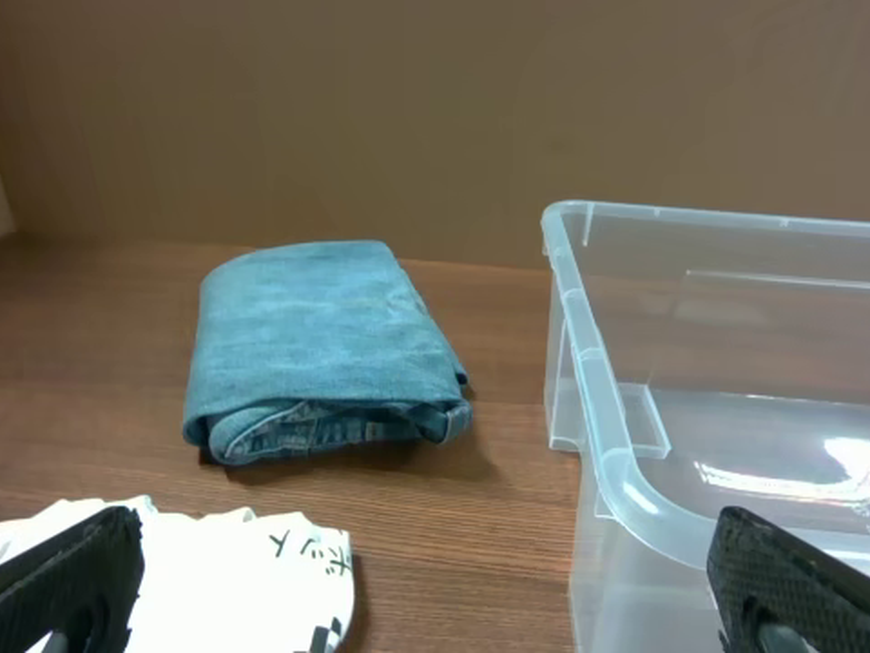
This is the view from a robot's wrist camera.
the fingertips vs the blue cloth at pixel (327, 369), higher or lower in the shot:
lower
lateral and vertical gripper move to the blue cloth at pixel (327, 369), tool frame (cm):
left 6.2, down 10.5
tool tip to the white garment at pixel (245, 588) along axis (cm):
10.0
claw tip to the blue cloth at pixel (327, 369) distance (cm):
26.6
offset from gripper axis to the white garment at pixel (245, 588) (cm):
left 7.7, down 13.1
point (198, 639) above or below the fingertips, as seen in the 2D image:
below
